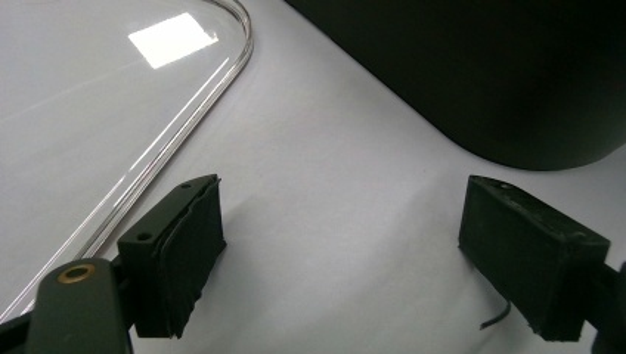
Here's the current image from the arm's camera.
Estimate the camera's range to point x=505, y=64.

approximately 8.7 cm

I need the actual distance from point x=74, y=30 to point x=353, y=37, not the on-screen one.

approximately 13.2 cm

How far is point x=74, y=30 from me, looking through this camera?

approximately 15.1 cm

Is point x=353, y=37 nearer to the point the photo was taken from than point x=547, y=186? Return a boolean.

false

